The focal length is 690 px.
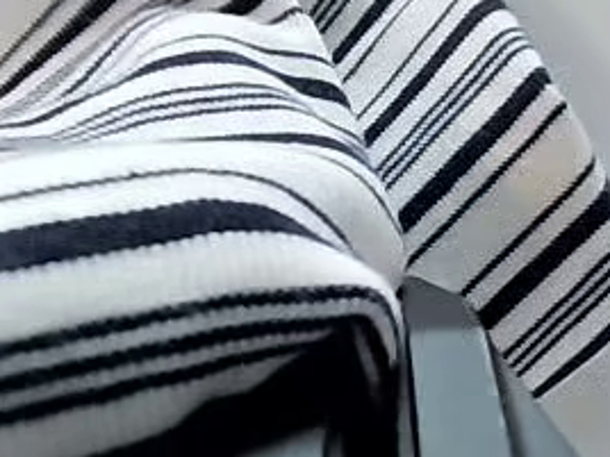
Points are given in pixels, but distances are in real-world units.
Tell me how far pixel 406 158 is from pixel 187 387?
68 mm

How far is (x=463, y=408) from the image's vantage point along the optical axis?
0.205ft

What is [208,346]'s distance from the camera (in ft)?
0.208

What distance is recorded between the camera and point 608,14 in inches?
4.53

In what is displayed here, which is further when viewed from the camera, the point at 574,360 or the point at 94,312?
the point at 574,360

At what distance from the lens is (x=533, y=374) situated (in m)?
0.116

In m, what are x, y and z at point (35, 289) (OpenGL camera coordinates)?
(-0.022, -0.005, -0.059)

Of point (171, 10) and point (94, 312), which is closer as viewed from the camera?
point (94, 312)

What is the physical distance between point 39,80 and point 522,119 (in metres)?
0.084

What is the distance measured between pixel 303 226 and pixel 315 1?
3.23 inches

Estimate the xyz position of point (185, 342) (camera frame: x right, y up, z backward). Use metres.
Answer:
(-0.010, -0.010, -0.062)

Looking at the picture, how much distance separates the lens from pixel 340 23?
0.442 feet

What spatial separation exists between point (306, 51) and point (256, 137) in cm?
4.9

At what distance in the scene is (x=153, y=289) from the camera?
0.061 meters

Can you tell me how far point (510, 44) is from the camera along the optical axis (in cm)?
11.9

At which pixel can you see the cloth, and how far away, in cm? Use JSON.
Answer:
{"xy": [96, 237], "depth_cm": 6.0}

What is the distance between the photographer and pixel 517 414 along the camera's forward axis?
62 mm

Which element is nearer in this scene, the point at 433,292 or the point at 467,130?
the point at 433,292
